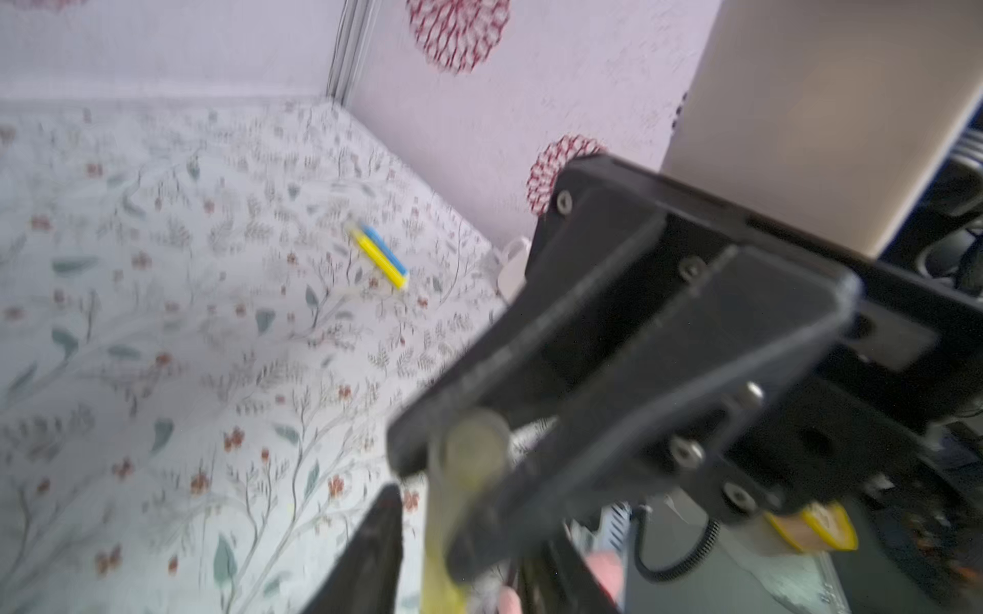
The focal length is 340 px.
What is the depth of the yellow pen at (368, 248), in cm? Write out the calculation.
True size ≈ 12.0 cm
Opposite edges: (348, 227), (405, 286)
Size in pixels = √((405 − 348)² + (286 − 227)²) = 82 px
Depth = focal length × true size ÷ size in pixels = 340 × 12.0 ÷ 82 = 49.8 cm
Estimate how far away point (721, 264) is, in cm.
7.2
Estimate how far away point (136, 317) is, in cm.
30.5
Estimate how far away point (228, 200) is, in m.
0.43
